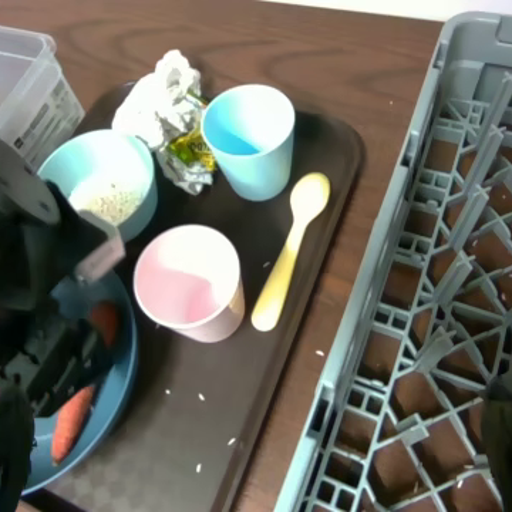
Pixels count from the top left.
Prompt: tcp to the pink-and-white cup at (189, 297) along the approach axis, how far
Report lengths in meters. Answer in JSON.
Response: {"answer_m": 0.27}

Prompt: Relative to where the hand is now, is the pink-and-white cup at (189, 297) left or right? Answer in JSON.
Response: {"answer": "left"}

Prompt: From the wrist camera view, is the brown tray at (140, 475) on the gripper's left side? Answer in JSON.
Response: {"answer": true}

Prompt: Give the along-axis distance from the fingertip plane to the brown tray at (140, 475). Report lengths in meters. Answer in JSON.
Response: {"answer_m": 0.18}

